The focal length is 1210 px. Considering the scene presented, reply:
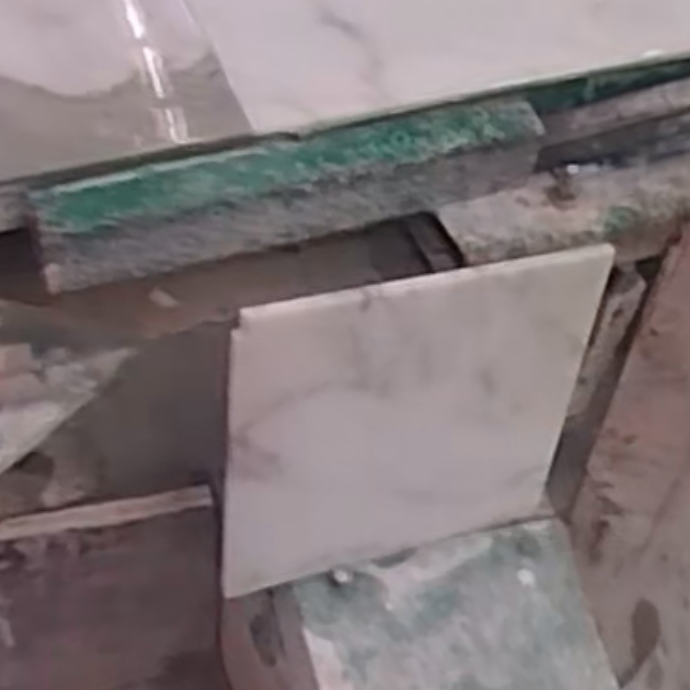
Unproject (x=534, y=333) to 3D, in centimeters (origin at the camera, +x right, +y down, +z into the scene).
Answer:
(15.0, -0.8, 95.1)

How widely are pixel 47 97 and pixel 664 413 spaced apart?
1.936 ft

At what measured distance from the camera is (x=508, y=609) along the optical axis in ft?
3.509

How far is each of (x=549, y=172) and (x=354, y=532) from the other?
0.340m

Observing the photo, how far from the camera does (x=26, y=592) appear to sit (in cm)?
111.5

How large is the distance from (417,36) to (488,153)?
115mm

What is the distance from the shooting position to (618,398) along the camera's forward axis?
42.58 inches

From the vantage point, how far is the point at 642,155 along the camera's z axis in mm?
973

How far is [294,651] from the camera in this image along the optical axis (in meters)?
1.032

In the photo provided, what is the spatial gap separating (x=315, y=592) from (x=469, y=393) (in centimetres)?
23.6

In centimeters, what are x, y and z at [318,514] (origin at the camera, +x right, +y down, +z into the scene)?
(-2.1, 13.9, 98.5)

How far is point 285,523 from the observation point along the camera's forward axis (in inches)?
38.50

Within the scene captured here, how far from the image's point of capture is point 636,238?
0.935 metres

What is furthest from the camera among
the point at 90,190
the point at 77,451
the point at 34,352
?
the point at 77,451

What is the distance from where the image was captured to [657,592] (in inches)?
48.30

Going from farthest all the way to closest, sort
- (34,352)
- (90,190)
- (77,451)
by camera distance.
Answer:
(77,451) → (34,352) → (90,190)

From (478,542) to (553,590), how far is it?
0.084 metres

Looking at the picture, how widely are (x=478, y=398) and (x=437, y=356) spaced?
67 mm

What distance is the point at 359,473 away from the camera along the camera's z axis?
972 mm

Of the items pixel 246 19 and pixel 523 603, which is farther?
pixel 523 603

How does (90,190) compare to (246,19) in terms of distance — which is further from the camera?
(246,19)

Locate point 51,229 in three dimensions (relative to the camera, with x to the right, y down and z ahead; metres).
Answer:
(-0.187, -0.073, 0.790)

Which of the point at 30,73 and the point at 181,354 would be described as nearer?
the point at 30,73
